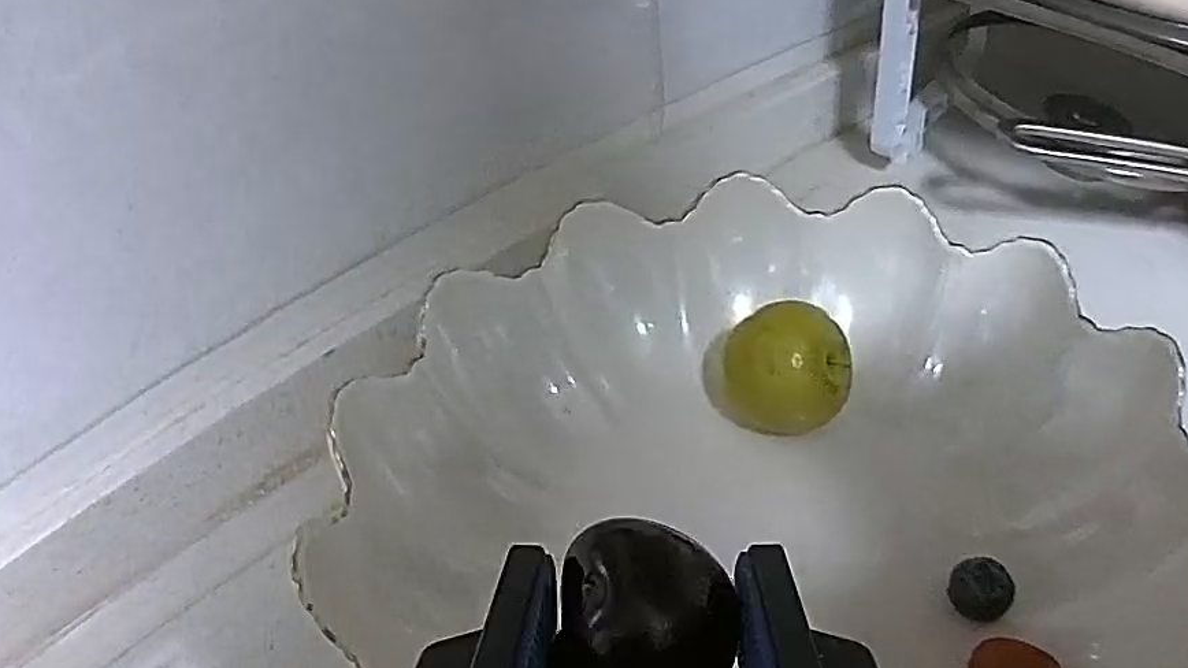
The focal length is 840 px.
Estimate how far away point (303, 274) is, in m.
0.30
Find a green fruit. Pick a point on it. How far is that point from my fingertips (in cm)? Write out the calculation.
Where the fingertips would meet: at (641, 572), depth ~ 13.1 cm
Green fruit: at (787, 367), depth ~ 29.1 cm
Forward = object depth - fingertip depth = 29.1 - 13.1 = 16.0 cm
Right of the fingertips ~ 5.1 cm
Down from the fingertips ~ -3.0 cm
Straight-line distance = sqrt(forward**2 + right**2 + down**2) = sqrt(16.0**2 + 5.1**2 + (-3.0)**2) = 17.1 cm
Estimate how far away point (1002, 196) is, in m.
0.45
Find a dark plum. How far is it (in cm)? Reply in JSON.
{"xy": [648, 638], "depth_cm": 10.6}
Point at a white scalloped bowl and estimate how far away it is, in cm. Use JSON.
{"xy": [463, 371], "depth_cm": 28.6}
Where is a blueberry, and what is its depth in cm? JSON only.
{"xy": [983, 590], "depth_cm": 24.4}
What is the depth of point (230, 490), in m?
0.30
